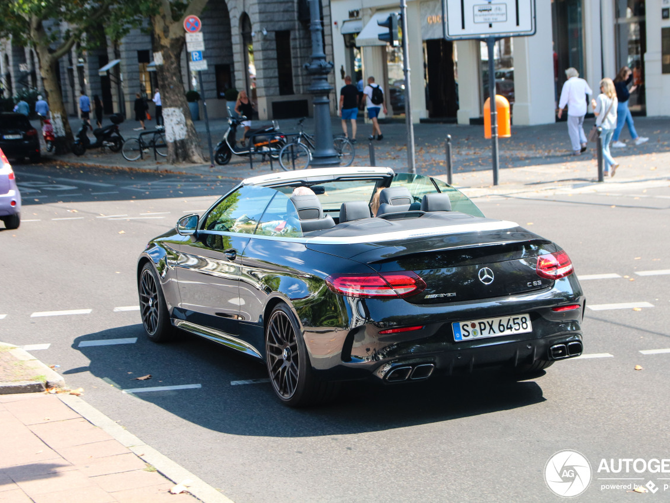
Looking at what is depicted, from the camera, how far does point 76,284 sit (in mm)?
10284

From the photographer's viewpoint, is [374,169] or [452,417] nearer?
[452,417]

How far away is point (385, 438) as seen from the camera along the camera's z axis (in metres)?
5.07

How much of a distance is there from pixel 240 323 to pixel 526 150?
17938mm

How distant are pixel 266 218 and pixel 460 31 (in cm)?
1276

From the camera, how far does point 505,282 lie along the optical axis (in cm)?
527

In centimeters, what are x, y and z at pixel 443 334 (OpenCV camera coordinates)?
(60, 46, 511)

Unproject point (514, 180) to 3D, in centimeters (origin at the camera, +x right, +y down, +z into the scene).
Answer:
(353, -141, 1827)

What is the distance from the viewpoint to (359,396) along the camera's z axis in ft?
19.4

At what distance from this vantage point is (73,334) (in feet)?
26.2

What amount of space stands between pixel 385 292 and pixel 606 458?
1425 mm

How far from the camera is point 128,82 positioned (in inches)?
2173

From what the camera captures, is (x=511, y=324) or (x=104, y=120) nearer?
(x=511, y=324)

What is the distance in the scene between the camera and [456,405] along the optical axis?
18.3ft

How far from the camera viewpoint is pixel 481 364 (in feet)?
17.1

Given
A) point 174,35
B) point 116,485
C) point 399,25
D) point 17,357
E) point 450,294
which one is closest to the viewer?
point 116,485

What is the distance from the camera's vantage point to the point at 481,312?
5.16m

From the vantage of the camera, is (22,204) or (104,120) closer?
(22,204)

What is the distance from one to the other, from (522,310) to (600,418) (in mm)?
737

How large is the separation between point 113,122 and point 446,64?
12223 mm

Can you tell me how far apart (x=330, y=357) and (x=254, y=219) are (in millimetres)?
1500

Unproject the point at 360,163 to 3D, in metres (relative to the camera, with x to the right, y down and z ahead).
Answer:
(0.63, -2.13, 22.52)

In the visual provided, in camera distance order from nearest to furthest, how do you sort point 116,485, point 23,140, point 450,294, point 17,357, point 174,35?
point 116,485 → point 450,294 → point 17,357 → point 174,35 → point 23,140
